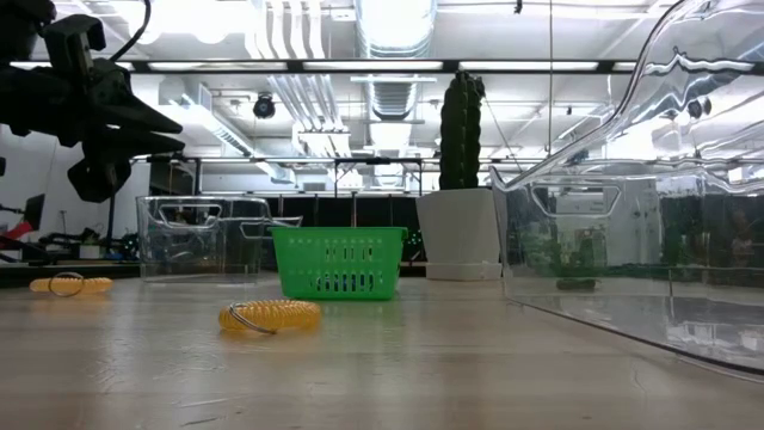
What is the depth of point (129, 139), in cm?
40.9
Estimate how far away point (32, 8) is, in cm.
37.7
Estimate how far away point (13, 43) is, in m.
0.373
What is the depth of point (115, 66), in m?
0.428
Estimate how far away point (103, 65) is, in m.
0.422
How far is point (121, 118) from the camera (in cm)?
36.9
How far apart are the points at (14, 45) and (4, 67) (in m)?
0.032
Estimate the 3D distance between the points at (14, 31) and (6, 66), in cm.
3.4
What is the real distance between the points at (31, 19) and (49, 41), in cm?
10.7
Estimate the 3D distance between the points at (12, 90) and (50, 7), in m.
0.107
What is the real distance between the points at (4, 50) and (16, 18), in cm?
3.3
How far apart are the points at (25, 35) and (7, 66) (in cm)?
3.6
